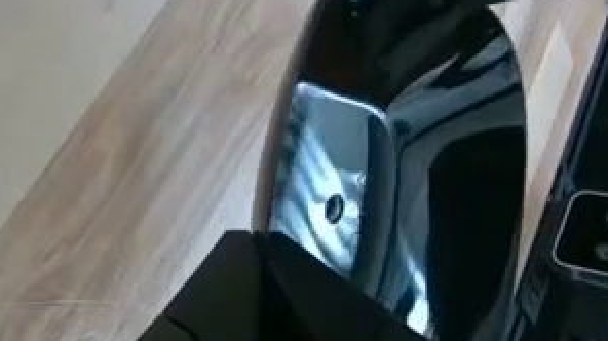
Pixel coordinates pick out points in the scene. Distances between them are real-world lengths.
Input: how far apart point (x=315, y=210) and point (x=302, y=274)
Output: 5 centimetres.
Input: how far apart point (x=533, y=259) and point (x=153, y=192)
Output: 24 centimetres.
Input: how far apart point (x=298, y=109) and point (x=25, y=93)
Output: 6 centimetres.
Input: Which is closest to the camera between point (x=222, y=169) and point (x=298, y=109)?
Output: Point (x=298, y=109).
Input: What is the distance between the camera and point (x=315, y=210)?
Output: 13 centimetres.
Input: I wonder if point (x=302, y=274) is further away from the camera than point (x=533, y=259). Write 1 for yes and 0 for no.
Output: 0
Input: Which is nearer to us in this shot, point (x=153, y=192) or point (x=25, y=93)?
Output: Point (x=25, y=93).
